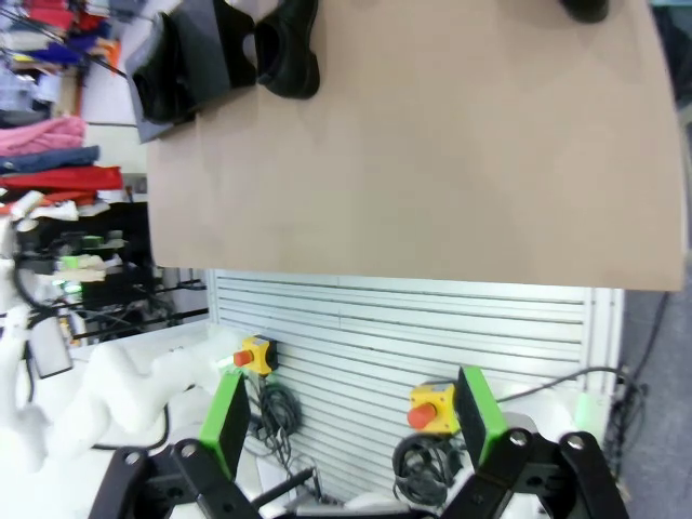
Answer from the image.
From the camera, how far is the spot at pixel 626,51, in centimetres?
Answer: about 30 centimetres
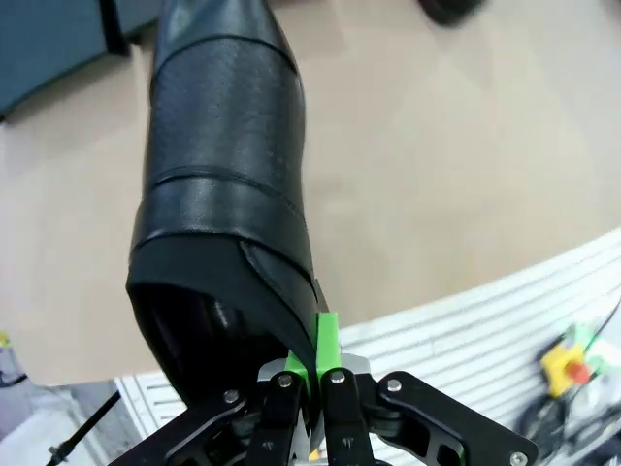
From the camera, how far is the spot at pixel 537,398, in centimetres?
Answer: about 54 centimetres
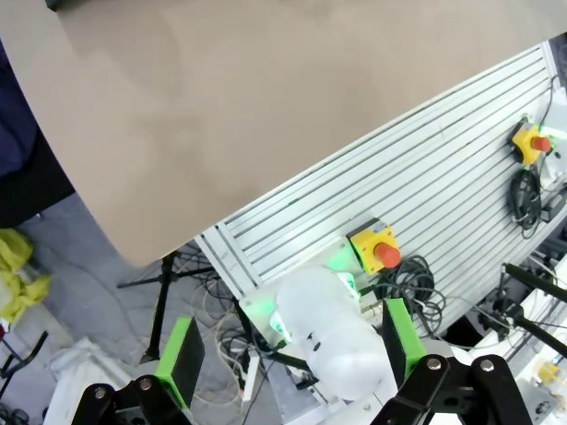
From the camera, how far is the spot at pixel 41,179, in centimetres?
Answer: about 76 centimetres
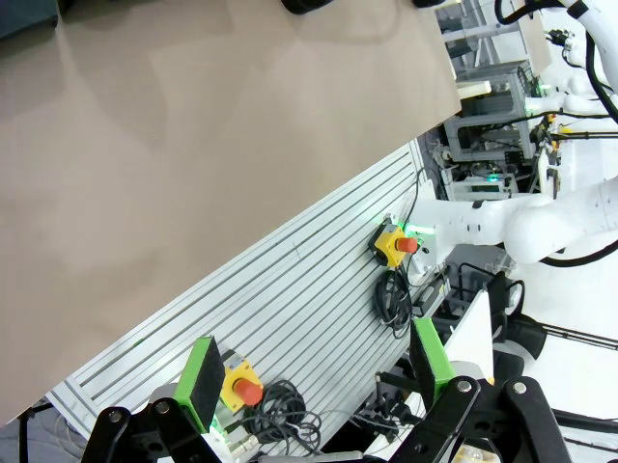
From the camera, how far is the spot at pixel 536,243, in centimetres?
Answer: about 65 centimetres
